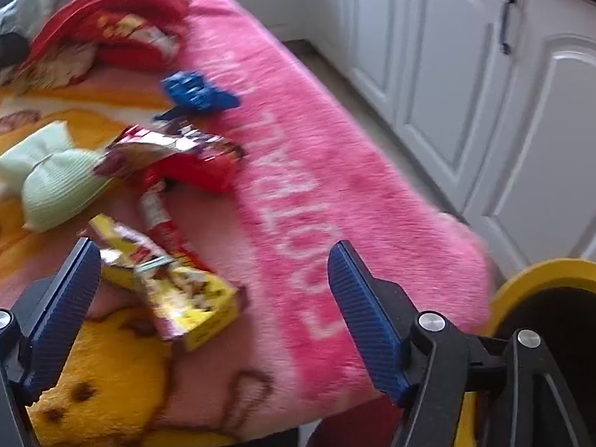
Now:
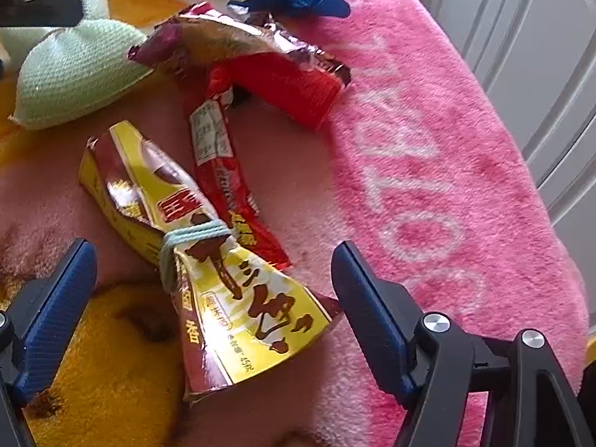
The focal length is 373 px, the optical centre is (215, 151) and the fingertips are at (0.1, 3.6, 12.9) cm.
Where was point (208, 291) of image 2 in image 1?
[168, 294]
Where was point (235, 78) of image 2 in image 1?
[163, 173]
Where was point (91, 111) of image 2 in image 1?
[77, 213]
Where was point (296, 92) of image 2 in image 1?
[204, 173]
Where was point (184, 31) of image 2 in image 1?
[123, 151]
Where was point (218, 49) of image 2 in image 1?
[147, 158]
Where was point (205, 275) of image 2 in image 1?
[165, 287]
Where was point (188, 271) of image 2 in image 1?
[153, 286]
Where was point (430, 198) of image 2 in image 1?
[312, 216]
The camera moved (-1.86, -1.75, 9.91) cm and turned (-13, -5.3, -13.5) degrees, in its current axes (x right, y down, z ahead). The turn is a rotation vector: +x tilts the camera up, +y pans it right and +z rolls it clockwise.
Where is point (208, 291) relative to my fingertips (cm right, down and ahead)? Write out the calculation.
In image 1: (168, 294)
Lens distortion: small
With the camera's turn undone = (168, 294) rotated by (13, 5.3, 13.5) degrees = (184, 193)
Shift in y = 193 - 291 = -98 px
Pixels from centre = 193 - 151 = 42 px
Depth = (focal length * move down - pixels from centre * move ahead) / shift = (373 * (-1.75) - 42 * 9.91) / (-98) = (-652.75 - 416.22) / (-98) = -1068.97 / (-98) = 10.9 cm
Right of the camera: about -0.2 cm
Down from the camera: about 4.3 cm
Offset = (right, down, depth) - fingertips = (-0.2, 4.3, 10.9) - (0.1, 3.6, 12.9) = (-0.3, 0.7, -2.0) cm
Between the fingers? yes
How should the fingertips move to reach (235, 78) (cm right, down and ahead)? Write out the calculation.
In image 1: (163, 173)
Lens distortion: small
With the camera's turn undone = (163, 173) rotated by (13, 5.3, 13.5) degrees = (203, 80)
Shift in x = 203 - 235 = -32 px
Pixels from centre = 203 - 215 = -12 px
Depth = (focal length * move right - pixels from centre * move ahead) / shift = (373 * (-1.86) - (-12) * 9.91) / (-32) = (-693.78 - (-118.92)) / (-32) = -574.86 / (-32) = 18.0 cm
Right of the camera = (x - centre x) * depth / focal length = (235 - 215) * 18.0 / 373 = 1.0 cm
Down from the camera = (y - centre y) * depth / focal length = (78 - 151) * 18.0 / 373 = -3.5 cm
Offset = (right, down, depth) - fingertips = (1.0, -3.5, 18.0) - (0.1, 3.6, 12.9) = (0.9, -7.1, 5.1) cm
Between the fingers? no
